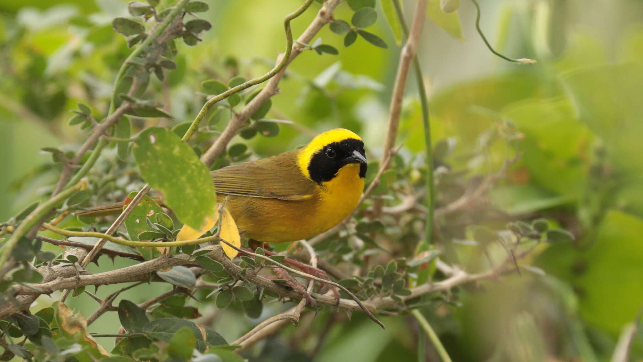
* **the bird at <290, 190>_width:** 3.7 cm
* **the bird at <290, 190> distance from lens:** 37.1 cm
